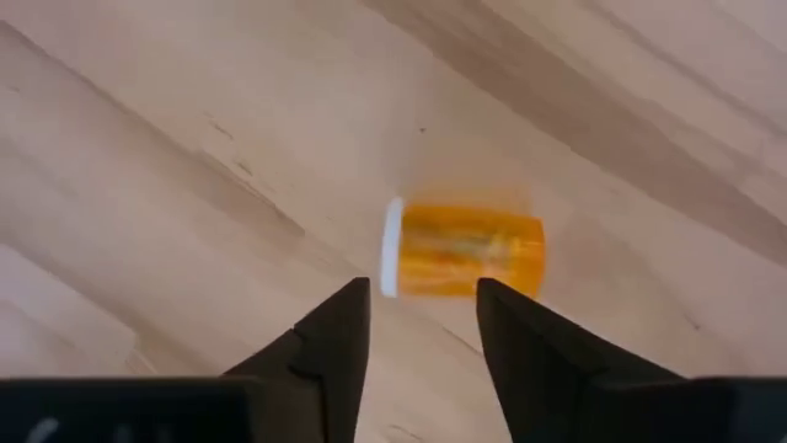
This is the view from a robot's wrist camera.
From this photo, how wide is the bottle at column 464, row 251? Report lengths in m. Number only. 0.063
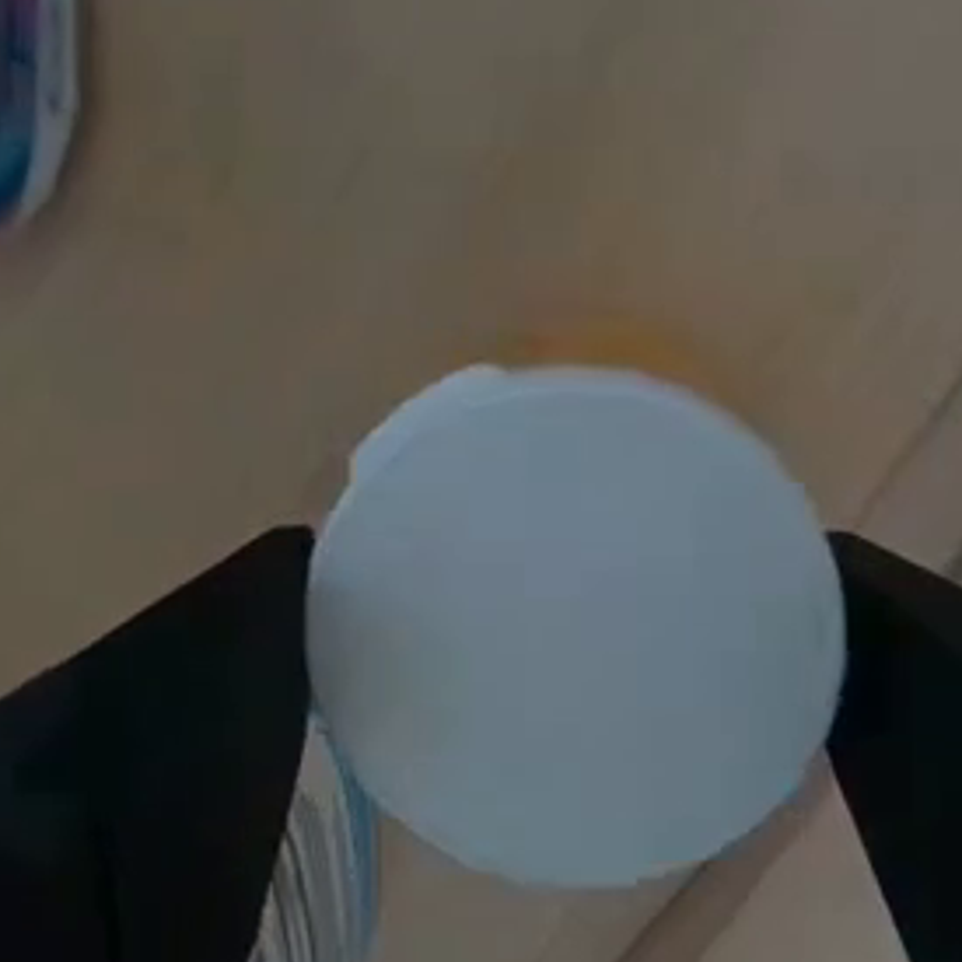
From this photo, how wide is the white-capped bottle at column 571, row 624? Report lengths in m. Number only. 0.043
